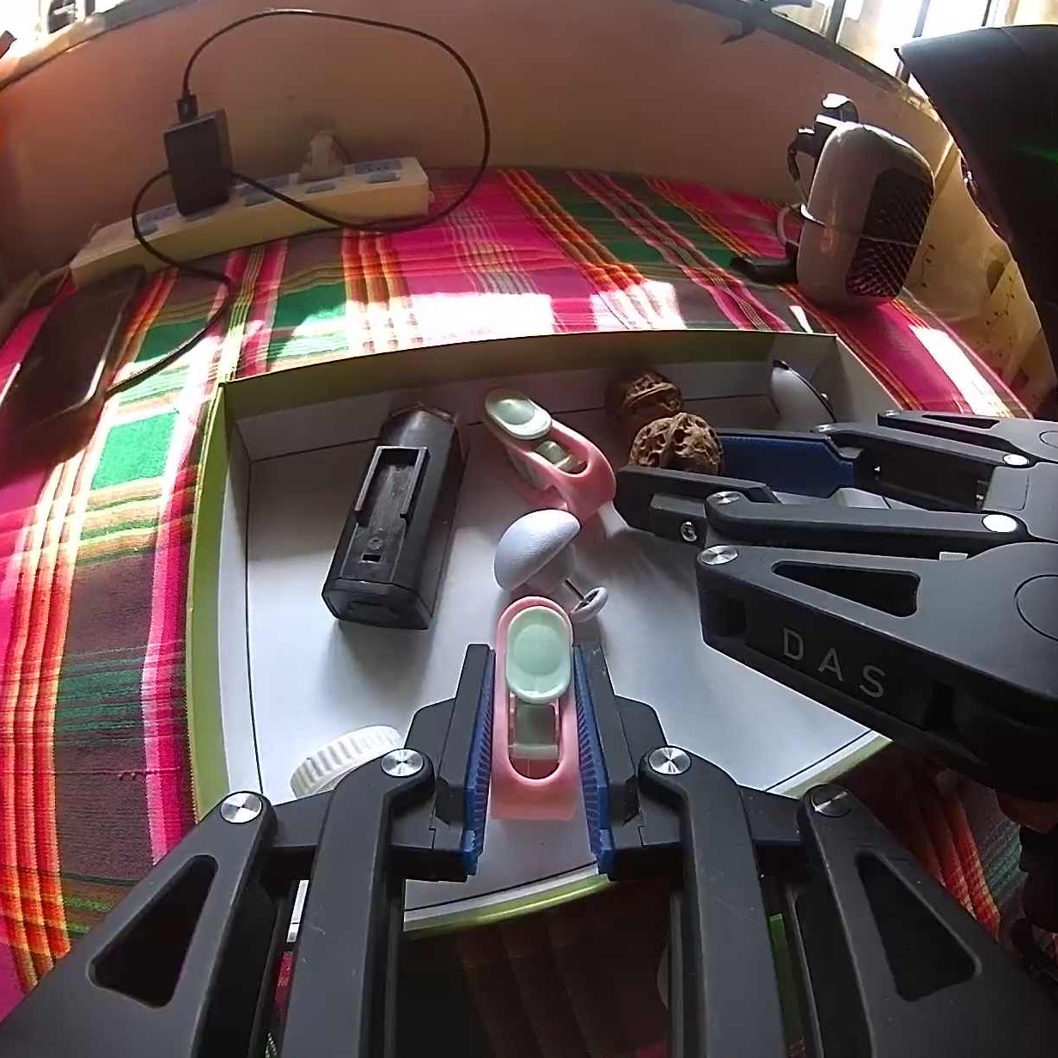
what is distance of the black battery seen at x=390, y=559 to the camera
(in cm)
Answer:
12.4 centimeters
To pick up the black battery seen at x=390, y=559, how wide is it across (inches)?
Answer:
1.1 inches
